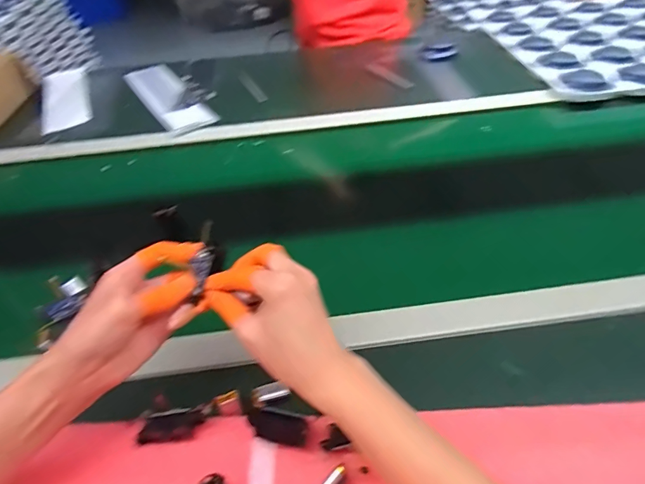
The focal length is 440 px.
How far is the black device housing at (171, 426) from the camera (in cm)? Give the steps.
Opposite edges: (141, 428), (204, 421)
Actual span ≈ 5.2 cm
Span in the image = √((204 - 141)² + (428 - 421)²) = 63 px
Depth = focal length × actual span / span in the image = 440 × 5.2 / 63 = 36.3 cm
